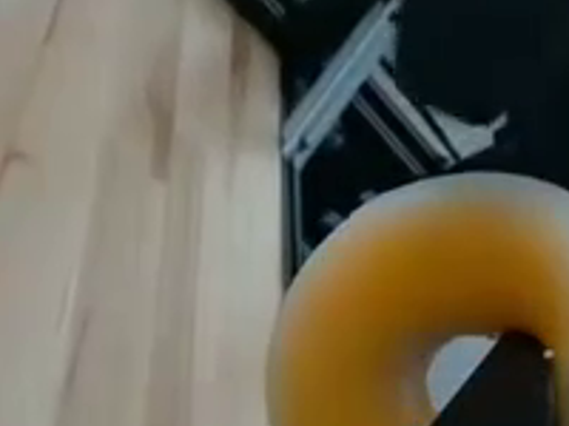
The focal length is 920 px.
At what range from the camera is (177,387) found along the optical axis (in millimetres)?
481

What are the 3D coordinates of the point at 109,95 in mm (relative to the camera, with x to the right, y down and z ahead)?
(-94, -66, 549)

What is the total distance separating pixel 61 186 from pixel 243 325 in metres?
0.135

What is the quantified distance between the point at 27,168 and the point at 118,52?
134 millimetres

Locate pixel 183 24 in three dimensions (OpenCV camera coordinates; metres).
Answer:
(-0.064, -0.127, 0.650)

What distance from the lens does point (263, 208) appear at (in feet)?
2.067

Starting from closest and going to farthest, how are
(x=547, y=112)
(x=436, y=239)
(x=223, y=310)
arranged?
(x=436, y=239) < (x=547, y=112) < (x=223, y=310)

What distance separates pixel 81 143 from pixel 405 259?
16.15 inches

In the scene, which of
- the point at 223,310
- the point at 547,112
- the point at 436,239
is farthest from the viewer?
the point at 223,310

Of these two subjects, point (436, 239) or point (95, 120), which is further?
point (95, 120)

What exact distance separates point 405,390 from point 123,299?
0.371 meters

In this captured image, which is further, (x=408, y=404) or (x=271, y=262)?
(x=271, y=262)

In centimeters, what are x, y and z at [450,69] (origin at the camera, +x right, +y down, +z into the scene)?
(1.9, -1.7, 10.5)

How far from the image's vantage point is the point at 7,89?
480 mm

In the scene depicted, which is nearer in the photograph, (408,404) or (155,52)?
(408,404)

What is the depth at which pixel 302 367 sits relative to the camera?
0.120 m

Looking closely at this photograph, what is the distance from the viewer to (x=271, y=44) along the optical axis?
2.430 feet

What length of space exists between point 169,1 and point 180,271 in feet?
0.708

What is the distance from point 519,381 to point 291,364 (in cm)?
4.1

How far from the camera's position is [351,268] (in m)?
0.120

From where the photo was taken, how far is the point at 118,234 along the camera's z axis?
49.5 cm

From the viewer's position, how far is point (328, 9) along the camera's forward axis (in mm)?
708

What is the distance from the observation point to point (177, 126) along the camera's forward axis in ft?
1.932
